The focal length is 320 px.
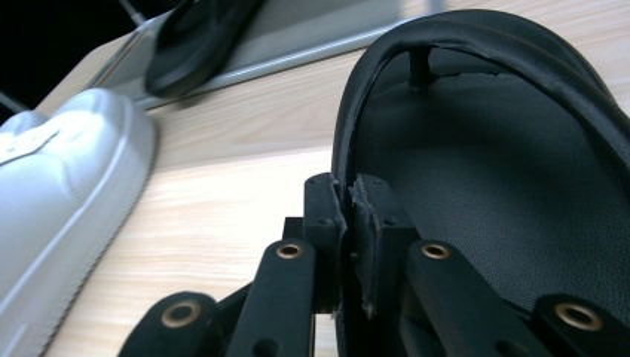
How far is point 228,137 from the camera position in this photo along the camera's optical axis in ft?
0.834

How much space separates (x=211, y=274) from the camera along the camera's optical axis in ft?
0.589

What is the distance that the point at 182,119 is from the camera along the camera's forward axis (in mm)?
304

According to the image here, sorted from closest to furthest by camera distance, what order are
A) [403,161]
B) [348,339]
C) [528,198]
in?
[348,339] < [528,198] < [403,161]

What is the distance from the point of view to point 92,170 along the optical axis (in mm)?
231

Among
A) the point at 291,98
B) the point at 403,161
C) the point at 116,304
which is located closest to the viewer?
the point at 403,161

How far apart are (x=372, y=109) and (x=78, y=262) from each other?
216 millimetres

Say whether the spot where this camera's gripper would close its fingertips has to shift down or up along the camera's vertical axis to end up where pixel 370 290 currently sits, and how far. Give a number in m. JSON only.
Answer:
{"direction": "down", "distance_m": 0.020}

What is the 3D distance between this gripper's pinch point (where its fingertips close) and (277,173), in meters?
0.101

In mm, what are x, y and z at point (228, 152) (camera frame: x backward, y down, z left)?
(-242, -19, 65)

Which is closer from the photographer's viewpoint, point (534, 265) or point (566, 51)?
point (534, 265)

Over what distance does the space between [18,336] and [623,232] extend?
0.280m

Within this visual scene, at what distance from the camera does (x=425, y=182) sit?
14.2cm

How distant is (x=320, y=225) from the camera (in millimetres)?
78

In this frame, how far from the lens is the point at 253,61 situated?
300 mm

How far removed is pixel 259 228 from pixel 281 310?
0.135 m

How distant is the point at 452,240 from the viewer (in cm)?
11.3

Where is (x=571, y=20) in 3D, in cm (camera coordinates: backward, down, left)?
(-18.3, -9.0, -14.6)

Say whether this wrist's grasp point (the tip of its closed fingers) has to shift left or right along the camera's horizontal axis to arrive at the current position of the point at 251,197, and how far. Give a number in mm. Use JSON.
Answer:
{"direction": "left", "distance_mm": 48}

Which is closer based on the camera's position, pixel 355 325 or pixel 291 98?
pixel 355 325

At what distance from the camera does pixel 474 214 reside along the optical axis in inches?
4.65

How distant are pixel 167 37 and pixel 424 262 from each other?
0.377 metres

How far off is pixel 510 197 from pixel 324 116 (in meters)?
0.132

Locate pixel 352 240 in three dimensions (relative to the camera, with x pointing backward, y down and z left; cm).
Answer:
(-9.1, 1.8, -1.1)

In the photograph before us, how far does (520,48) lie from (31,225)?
0.855 feet

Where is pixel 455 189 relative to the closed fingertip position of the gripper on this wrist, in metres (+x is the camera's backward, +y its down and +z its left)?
(-0.019, -0.002, -0.049)

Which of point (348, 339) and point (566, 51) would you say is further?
point (566, 51)
